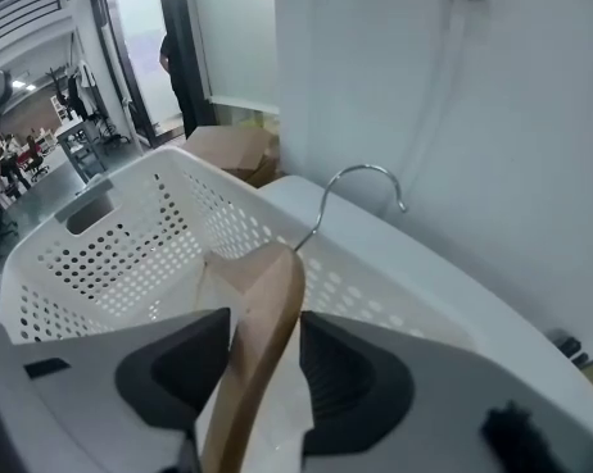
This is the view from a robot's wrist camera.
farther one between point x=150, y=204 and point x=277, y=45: point x=277, y=45
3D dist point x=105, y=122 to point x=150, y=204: 140.9 inches
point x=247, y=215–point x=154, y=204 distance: 6.0 inches
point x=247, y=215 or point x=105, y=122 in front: point x=247, y=215
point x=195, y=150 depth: 19.8 inches
